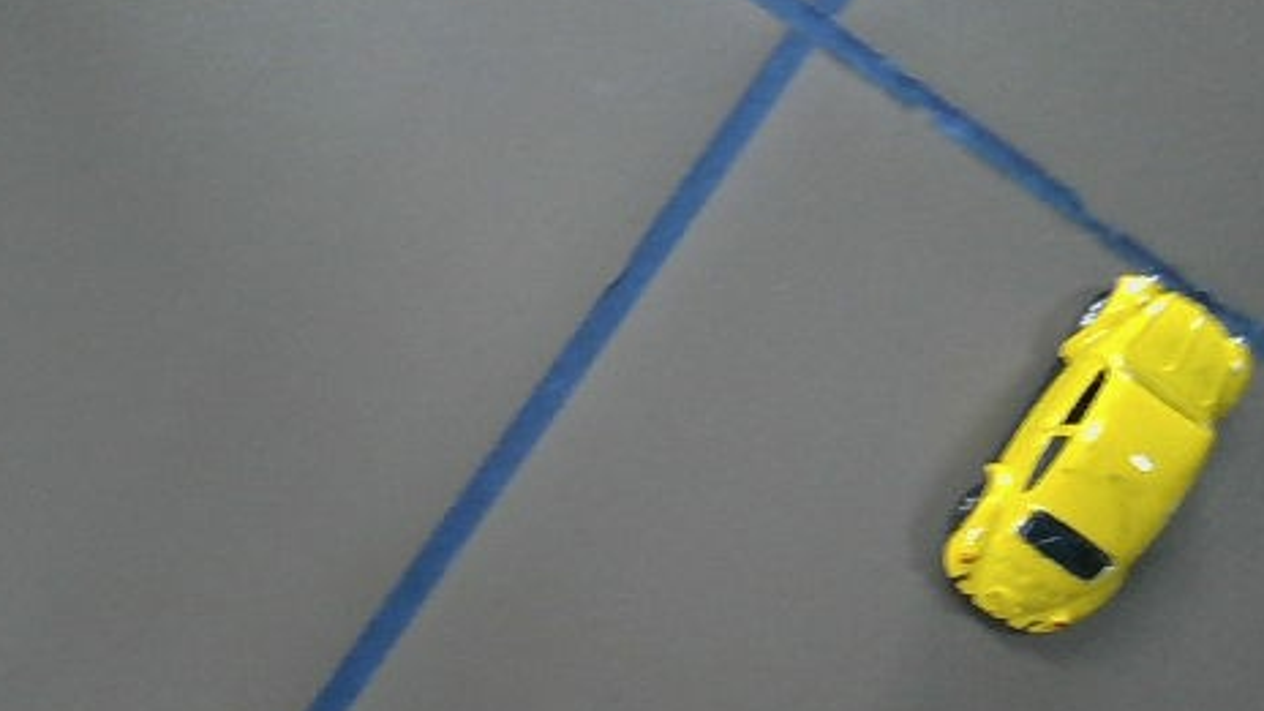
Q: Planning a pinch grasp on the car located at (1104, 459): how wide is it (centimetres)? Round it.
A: Around 5cm, I'd say.
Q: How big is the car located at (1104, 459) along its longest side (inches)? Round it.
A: I'd put the car located at (1104, 459) at 4in.
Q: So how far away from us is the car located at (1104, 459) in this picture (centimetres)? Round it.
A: About 34cm.
